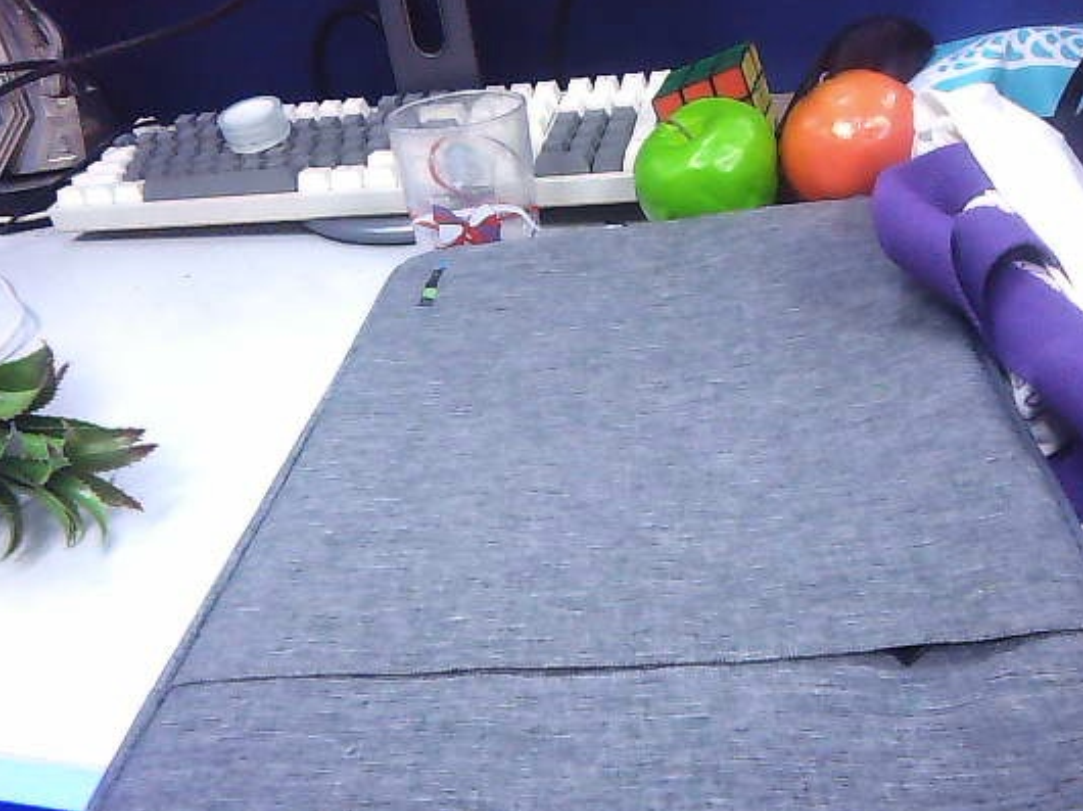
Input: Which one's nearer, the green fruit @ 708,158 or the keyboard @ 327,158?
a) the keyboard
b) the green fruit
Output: b
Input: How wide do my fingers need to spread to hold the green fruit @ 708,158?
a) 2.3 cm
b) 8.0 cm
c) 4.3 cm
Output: b
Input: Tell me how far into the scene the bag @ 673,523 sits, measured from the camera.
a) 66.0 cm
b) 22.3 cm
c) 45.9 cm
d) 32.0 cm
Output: d
